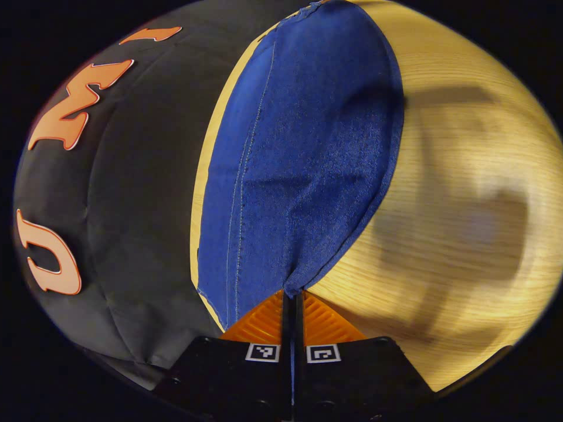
- What depth does the camera see the jeans at <299, 152> at?
- The jeans at <299, 152> sits about 15.0 cm away.
- Along the viewing direction, how far away is point <324, 289>?
- Around 13.3 cm.
- How much more remote from the camera is point <145, 204> than point <431, 316>?
- by 36.6 cm
- For this image, is the camera closer to point <148, 211> or not, when compared with point <450, 227>? True or false?
- False.
- I'd like the distance from the camera to point <309, 119>.
- Point <309, 119> sits about 14.2 cm away.
- What is the distance between the camera and point <167, 200>?
- About 49.4 cm.
- In the actual world, point <309, 119> is how far from point <431, 316>?
- Around 18.8 cm, point to point.
